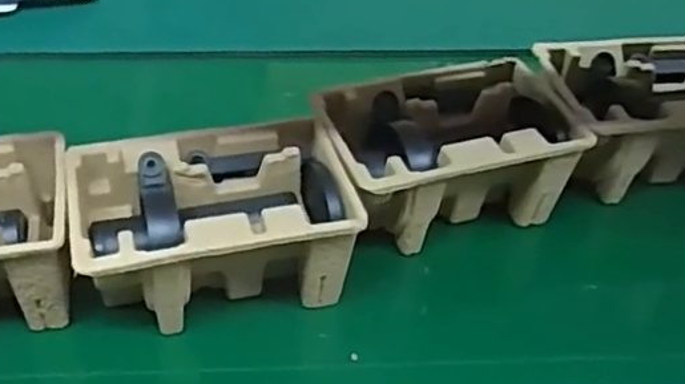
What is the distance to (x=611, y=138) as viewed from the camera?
0.730 metres

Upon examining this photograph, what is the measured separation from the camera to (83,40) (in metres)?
1.006

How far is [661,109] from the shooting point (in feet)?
2.433

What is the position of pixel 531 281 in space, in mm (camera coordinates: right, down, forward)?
(176, 85, 726)

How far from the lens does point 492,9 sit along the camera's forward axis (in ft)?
3.838

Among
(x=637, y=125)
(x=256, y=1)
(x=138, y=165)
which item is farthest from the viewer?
(x=256, y=1)

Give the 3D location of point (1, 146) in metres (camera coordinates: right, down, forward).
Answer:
(-0.291, -0.039, 0.623)

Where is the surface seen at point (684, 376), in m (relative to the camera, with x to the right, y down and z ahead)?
(0.280, 0.153, 0.642)

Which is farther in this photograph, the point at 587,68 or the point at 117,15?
the point at 117,15

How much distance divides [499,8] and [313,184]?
0.647m

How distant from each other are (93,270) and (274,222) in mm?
141

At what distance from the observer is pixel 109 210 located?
0.637m

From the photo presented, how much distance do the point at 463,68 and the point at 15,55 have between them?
595 mm

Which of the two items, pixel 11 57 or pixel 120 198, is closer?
pixel 120 198

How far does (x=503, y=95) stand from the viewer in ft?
2.474

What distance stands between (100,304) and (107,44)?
0.502m

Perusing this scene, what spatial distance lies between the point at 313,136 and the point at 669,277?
0.376 meters

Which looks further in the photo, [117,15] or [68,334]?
[117,15]

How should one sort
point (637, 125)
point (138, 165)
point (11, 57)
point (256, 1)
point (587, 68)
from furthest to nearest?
point (256, 1) > point (11, 57) > point (587, 68) > point (637, 125) > point (138, 165)

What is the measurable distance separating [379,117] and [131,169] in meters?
0.239

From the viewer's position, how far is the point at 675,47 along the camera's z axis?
85.0 cm

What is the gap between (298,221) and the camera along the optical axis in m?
0.583

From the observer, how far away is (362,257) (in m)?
0.694
